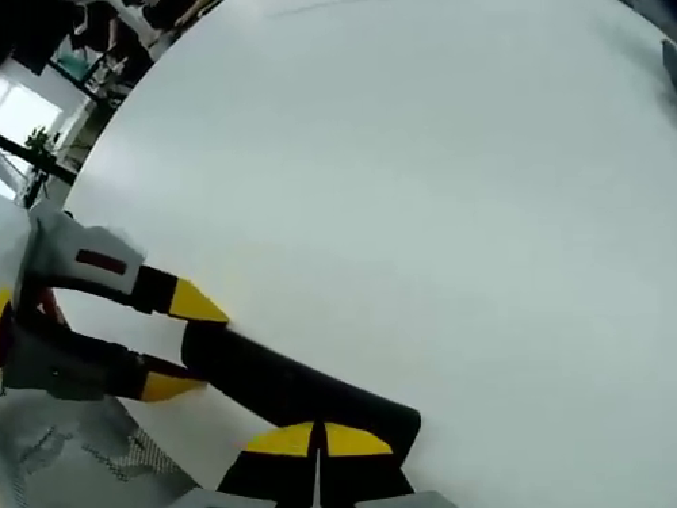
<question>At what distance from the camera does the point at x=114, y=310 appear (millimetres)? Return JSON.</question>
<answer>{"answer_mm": 224}</answer>
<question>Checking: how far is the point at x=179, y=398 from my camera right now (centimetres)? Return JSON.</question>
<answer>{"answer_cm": 16.1}</answer>
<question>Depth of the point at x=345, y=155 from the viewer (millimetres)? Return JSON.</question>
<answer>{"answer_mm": 188}</answer>
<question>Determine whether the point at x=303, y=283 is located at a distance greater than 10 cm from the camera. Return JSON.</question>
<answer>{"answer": true}</answer>
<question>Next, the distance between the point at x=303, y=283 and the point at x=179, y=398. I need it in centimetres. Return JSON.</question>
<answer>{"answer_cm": 12.5}</answer>
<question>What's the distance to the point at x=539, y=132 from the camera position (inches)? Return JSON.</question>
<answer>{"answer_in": 5.9}</answer>
